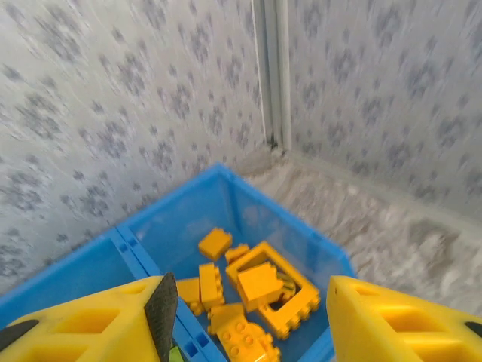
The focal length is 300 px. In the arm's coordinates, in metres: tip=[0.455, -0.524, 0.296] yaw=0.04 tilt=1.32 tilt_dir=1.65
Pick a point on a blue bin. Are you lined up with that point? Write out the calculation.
Blue bin: at (163, 234)
Where the gripper would land if lowered straight down: below the image
Offset right in the image ~ -0.133 m
Offset up in the image ~ 0.194 m
Image right, in the arm's axes = (cos(yaw), sin(yaw)) = (cos(0.04), sin(0.04)) = (0.999, 0.040)
Image up, in the arm's axes = (-sin(yaw), cos(yaw)) = (-0.040, 0.999)
Move = offset right * image right + offset up * image up = -0.133 * (0.999, 0.040) + 0.194 * (-0.040, 0.999) = (-0.141, 0.188) m
New position = tip + move = (0.455, -0.524) + (-0.141, 0.188) = (0.314, -0.336) m
Length of the move = sqrt((-0.141)**2 + 0.188**2) = 0.235 m
Lined up (within 0.02 m)? 0.235 >= 0.02, so no
